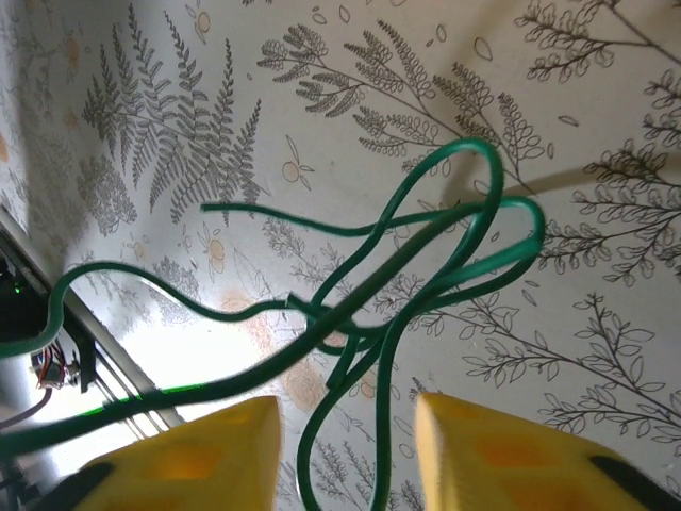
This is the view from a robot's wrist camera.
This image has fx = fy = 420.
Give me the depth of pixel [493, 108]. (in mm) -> ~112 mm
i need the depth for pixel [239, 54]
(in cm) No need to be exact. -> ~16 cm
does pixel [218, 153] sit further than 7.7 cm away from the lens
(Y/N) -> Y
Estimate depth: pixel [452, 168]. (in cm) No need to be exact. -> ~12 cm
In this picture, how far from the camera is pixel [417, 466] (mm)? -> ~79 mm
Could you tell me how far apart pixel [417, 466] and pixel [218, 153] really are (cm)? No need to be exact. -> ~15 cm
